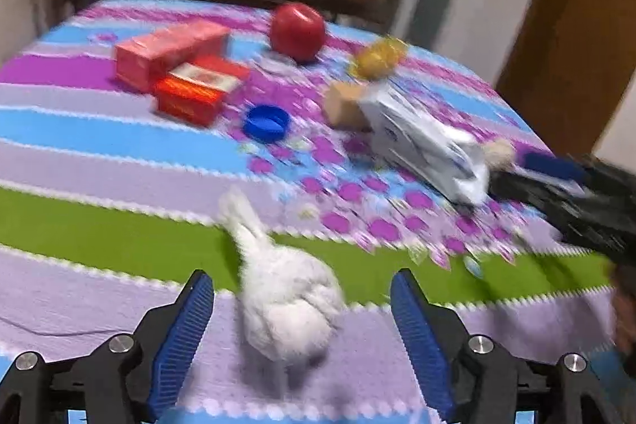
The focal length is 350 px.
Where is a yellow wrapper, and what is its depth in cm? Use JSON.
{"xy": [379, 56], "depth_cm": 42.3}
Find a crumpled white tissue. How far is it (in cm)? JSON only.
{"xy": [285, 297], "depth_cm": 13.4}
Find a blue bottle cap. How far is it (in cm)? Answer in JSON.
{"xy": [267, 123], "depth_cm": 28.5}
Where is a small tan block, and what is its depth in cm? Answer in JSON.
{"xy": [344, 106], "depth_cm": 29.7}
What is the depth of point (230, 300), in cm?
16.6
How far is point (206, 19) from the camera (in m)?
0.501
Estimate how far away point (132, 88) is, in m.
0.293
